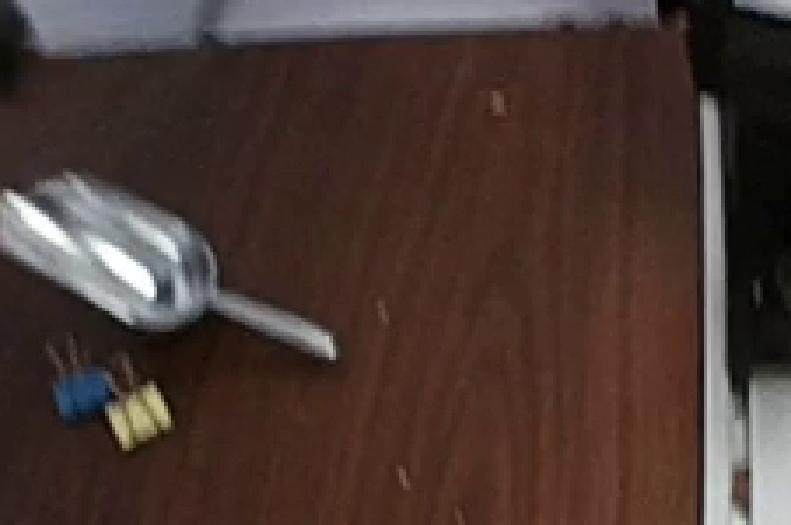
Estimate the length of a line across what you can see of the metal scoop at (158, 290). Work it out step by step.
True span ~ 5.4 cm
Endpoints: (140, 327), (192, 224)
Apparent span = sqrt((192 - 140)**2 + (327 - 224)**2) = 115 px
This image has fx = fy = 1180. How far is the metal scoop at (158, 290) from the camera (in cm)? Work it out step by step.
Depth = focal length * true span / apparent span = 1180 * 5.4 / 115 = 55.4 cm
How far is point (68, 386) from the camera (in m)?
0.53
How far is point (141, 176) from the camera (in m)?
0.63
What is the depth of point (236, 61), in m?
0.68
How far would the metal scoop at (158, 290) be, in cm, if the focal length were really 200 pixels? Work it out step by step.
Depth = focal length * true span / apparent span = 200 * 5.4 / 115 = 9.4 cm
